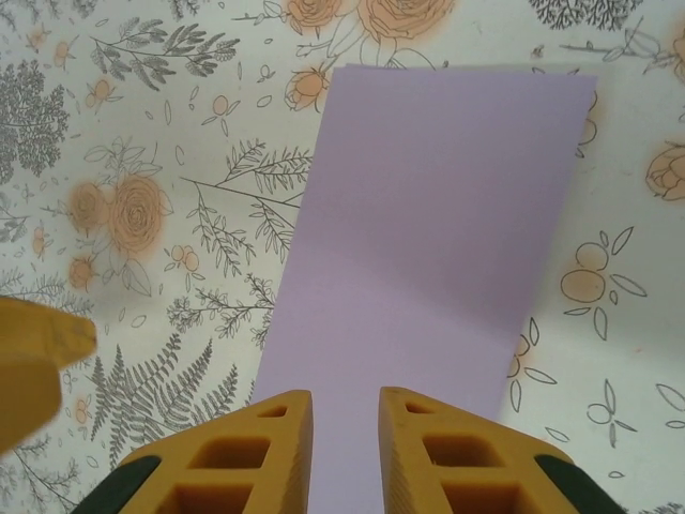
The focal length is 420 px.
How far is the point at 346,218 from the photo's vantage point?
0.572 feet

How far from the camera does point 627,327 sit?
0.13m

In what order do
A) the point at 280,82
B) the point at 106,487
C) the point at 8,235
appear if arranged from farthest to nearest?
the point at 8,235 > the point at 280,82 > the point at 106,487

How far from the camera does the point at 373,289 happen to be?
0.556ft

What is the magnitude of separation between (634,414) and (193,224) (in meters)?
0.20

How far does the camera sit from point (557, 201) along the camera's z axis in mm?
141

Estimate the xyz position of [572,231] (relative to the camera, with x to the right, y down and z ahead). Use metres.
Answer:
(0.076, -0.008, 0.140)

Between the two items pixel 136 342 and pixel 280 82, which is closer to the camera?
pixel 280 82

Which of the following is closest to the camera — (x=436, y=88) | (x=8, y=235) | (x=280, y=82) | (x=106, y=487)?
(x=106, y=487)

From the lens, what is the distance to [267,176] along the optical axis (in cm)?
19.1

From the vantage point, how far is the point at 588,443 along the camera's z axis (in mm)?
137

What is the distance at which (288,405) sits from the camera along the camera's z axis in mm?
82

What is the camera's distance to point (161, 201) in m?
0.22

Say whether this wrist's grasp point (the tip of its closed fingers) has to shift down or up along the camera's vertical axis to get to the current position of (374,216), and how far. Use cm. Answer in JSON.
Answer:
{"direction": "up", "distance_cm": 5.0}

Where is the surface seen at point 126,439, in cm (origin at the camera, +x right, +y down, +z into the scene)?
(-11.9, 10.1, 23.0)

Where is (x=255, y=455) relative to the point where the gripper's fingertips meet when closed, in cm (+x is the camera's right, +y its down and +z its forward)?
(-1.6, 0.1, -2.0)

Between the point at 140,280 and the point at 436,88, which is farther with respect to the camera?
the point at 140,280

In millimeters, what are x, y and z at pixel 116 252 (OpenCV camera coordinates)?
(-127, -2, 234)

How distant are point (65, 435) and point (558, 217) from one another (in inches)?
11.49

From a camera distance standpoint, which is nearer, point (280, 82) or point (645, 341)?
point (645, 341)

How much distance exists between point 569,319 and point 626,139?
6.0cm

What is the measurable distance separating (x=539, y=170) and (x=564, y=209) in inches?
0.61

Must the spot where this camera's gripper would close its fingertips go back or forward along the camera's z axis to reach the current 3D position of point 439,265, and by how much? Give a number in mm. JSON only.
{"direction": "forward", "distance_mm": 65}

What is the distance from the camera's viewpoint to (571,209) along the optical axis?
0.14 meters

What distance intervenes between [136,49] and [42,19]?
3.66 inches

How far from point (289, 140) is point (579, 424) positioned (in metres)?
0.15

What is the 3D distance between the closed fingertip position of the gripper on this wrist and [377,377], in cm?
7.7
